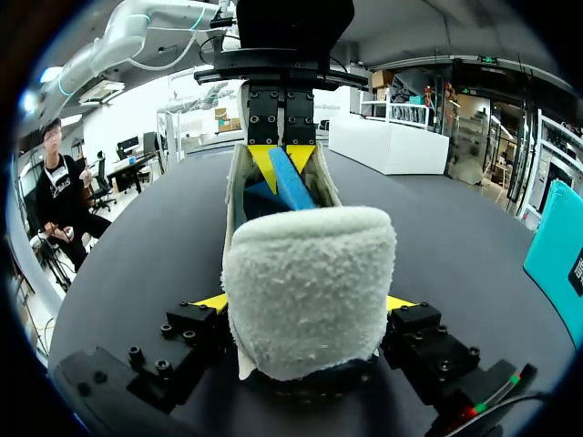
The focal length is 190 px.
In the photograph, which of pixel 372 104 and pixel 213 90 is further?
pixel 372 104

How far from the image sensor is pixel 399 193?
14.29 inches

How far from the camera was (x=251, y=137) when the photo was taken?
0.12 m

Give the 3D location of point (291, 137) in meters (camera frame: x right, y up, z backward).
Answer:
(-0.010, 0.059, -0.122)

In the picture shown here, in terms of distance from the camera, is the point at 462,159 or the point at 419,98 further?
the point at 462,159

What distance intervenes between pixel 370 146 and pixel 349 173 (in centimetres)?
12.8

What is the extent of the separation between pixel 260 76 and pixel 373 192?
0.31 meters

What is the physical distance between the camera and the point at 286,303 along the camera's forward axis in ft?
0.16

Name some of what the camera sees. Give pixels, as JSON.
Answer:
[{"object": "blue insole", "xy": [293, 189]}]

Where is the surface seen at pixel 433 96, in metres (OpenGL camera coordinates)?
(2.159, 2.144, -2.142)

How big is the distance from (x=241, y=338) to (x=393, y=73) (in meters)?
5.18

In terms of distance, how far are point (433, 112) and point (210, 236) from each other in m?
3.63

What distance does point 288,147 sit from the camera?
0.401 ft

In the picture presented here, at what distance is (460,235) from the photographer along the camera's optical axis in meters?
0.23

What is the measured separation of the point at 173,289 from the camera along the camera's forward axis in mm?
150

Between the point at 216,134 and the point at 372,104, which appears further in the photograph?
the point at 372,104

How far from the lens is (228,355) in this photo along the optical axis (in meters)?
0.11

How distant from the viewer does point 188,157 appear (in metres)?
0.79
